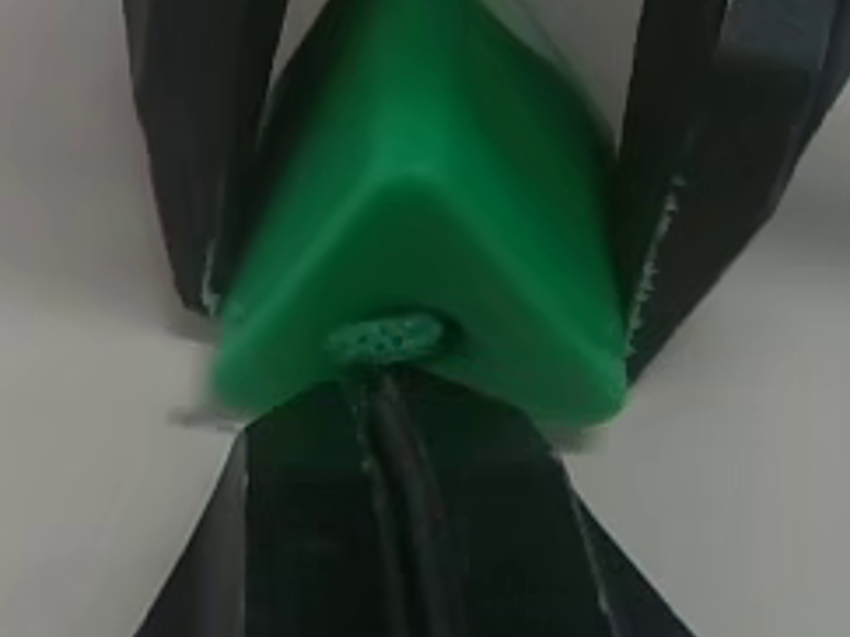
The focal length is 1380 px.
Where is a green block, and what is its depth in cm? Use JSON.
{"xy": [435, 155], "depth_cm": 8.9}
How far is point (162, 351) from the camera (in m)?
0.10
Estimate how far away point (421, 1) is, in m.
0.10
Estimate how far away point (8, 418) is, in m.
0.10
